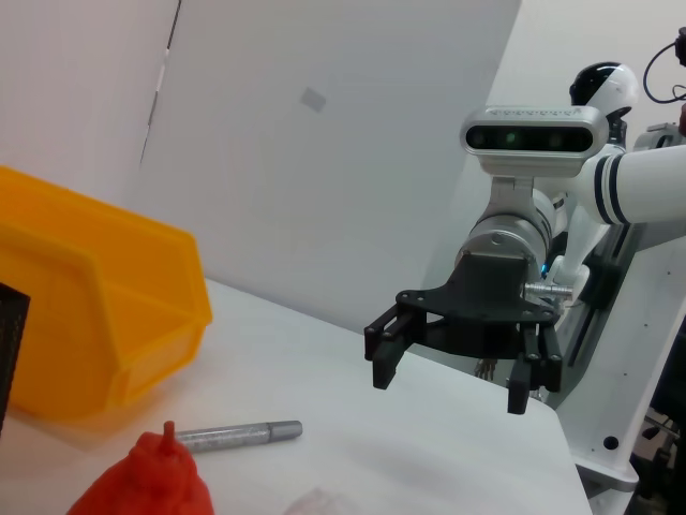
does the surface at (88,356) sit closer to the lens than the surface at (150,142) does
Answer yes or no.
yes
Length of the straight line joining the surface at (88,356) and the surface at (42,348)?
The distance is about 3.4 cm.
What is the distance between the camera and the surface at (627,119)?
Somewhere near 227.2 cm.
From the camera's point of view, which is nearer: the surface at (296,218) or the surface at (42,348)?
The surface at (42,348) is in front.
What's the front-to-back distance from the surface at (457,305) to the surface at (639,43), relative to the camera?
Looks like 195.0 cm.
